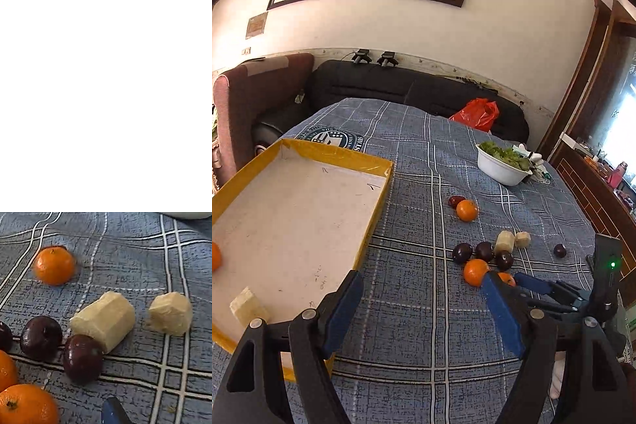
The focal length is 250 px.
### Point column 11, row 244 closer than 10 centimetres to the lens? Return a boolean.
False

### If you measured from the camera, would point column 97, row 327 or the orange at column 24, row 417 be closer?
The orange at column 24, row 417.

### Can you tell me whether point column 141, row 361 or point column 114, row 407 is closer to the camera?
Point column 114, row 407.

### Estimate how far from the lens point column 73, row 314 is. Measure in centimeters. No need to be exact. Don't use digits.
Nineteen centimetres.

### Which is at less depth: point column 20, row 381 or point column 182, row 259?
Point column 20, row 381.

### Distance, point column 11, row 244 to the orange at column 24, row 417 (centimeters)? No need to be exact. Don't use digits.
Twenty-four centimetres.

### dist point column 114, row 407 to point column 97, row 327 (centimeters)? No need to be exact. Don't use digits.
Five centimetres.

